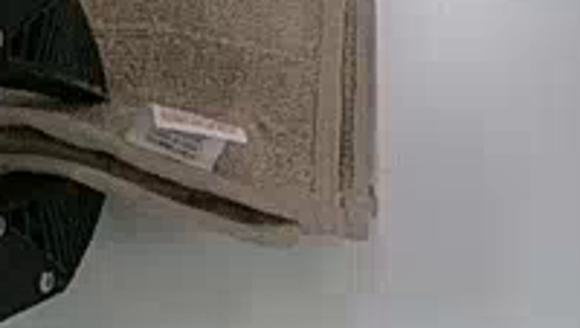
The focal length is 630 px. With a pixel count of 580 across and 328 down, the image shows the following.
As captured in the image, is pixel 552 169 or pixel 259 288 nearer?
pixel 259 288

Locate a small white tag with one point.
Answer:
(189, 134)

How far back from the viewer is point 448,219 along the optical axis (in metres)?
0.25

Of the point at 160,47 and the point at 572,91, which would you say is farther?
the point at 572,91

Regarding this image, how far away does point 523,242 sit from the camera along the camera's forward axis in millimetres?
259

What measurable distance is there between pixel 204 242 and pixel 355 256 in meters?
0.06

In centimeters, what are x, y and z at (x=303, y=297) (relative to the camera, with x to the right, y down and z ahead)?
(0.5, 4.6, 22.0)

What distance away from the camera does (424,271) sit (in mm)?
239

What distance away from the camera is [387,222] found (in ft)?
0.79

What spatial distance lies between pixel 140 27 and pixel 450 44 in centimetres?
13.5

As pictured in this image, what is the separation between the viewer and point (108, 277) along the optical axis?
20.0cm

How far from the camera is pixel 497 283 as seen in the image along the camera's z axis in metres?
0.25

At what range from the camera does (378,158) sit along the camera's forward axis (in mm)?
246

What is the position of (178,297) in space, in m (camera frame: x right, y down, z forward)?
(-0.035, 0.042, 0.205)

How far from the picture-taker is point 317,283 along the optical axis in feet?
0.73

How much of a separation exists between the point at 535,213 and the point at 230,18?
151 mm

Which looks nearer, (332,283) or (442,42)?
(332,283)

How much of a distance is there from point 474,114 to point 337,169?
0.08m
